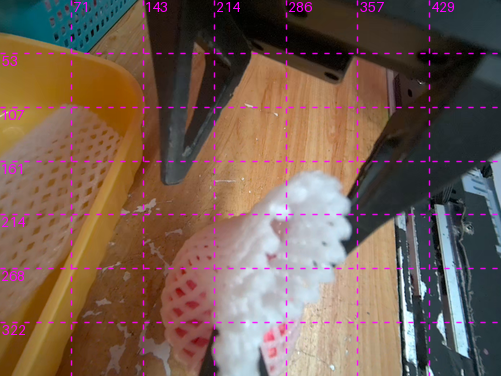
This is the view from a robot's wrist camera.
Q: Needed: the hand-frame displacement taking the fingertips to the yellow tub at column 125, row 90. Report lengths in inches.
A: 3.6 inches left, then 2.7 inches up, then 6.1 inches forward
